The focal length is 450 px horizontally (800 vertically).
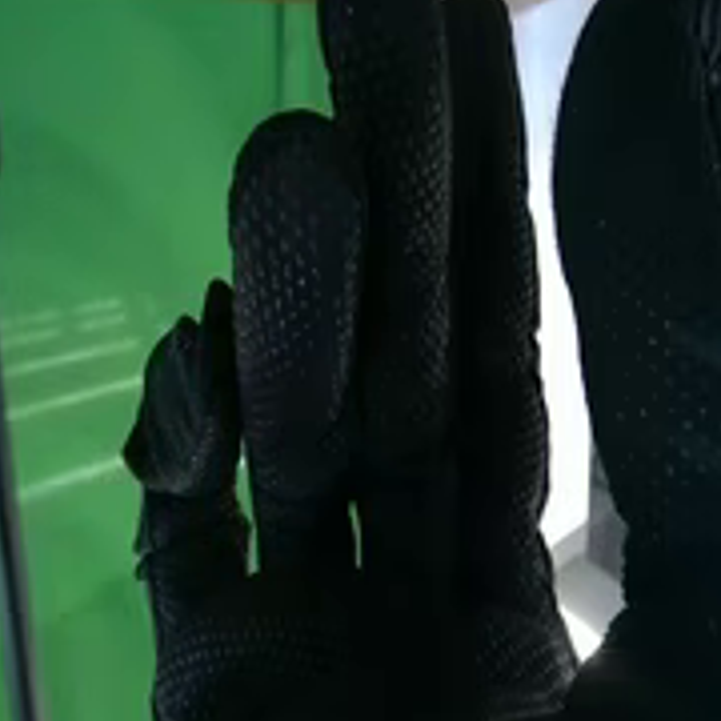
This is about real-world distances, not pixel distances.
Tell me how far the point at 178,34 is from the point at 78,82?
0.767 feet

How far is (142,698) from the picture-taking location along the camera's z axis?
1169 mm

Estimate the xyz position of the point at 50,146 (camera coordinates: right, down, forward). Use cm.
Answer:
(-67.8, -26.3, 96.5)

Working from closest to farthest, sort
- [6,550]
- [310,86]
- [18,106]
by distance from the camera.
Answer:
[6,550] < [18,106] < [310,86]

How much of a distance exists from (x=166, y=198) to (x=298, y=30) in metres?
0.45

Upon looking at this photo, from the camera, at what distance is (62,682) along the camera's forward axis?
1056 mm

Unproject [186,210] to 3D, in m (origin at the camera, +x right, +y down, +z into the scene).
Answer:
(-0.441, -0.214, 1.130)

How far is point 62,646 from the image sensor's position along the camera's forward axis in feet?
3.44

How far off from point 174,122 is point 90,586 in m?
0.67

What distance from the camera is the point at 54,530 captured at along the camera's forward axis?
101.9 cm

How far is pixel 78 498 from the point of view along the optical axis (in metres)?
1.04

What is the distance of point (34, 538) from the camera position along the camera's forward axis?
3.271 feet

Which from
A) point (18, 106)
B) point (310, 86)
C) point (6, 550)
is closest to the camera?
point (6, 550)

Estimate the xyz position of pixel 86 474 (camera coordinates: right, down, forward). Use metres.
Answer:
(-0.646, 0.151, 1.048)

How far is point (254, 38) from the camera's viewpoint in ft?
3.90

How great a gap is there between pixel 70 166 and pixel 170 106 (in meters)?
0.23

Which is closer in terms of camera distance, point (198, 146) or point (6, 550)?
point (6, 550)

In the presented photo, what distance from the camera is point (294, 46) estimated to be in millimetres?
1243

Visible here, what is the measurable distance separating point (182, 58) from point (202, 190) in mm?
185

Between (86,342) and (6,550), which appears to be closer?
(6,550)

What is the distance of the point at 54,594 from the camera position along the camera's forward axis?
103.0cm

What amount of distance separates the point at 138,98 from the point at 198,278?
27.5 centimetres
